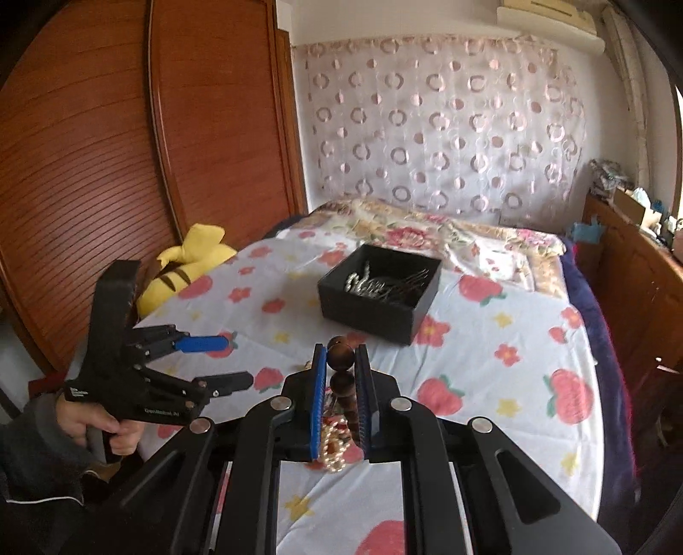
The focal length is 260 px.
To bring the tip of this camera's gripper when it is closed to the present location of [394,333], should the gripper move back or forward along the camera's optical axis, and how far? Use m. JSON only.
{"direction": "forward", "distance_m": 0.169}

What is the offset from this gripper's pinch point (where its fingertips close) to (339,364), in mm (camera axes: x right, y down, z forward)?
(-2, -2, -15)

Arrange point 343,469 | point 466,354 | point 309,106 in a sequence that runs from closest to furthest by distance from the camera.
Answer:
point 343,469
point 466,354
point 309,106

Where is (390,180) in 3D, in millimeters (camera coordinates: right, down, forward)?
(415, -887, 2028)

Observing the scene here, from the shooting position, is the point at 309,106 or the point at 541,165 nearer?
the point at 541,165

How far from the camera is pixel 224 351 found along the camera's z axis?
315 mm

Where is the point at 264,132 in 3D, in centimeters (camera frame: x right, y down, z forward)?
(-37.3, -76.2, 108.6)

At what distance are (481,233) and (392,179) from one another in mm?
1101

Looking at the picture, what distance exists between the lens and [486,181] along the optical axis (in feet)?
5.483

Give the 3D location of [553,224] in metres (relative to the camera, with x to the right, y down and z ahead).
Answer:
(1.683, -0.502, 1.523)

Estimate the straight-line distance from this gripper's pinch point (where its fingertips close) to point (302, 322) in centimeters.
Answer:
23.2

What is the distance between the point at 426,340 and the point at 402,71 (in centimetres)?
207.1

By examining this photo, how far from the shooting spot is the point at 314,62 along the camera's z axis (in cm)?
162.2

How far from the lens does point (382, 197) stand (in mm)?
2144

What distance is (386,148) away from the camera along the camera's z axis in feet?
6.173

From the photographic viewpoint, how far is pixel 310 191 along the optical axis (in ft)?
7.845

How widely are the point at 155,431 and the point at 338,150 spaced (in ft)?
7.526

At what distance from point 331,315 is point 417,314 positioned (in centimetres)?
11.4

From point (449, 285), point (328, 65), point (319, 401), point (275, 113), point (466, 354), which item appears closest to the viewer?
point (319, 401)

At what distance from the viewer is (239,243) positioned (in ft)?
3.712

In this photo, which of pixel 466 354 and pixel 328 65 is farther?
pixel 328 65

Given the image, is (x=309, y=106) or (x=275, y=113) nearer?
(x=275, y=113)

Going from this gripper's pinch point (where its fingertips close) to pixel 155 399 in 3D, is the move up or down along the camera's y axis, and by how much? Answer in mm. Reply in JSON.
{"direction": "down", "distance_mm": 42}

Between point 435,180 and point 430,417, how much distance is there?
2.125 m

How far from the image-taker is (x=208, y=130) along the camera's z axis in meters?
0.806

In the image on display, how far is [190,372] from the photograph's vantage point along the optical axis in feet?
0.938

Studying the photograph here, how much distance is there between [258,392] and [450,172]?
2045 mm
